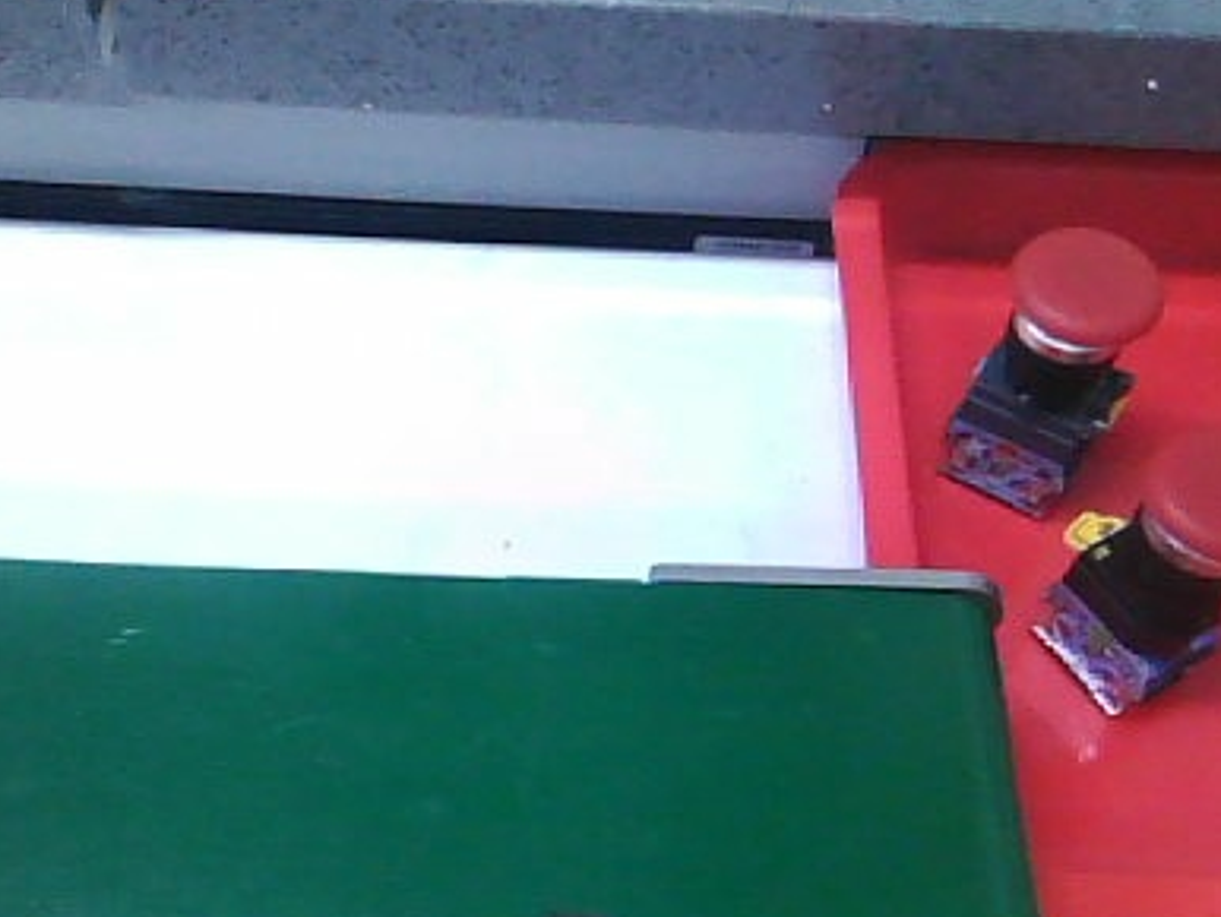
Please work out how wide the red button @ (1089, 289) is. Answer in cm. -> About 3.7 cm.
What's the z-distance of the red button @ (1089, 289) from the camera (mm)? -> About 384 mm.
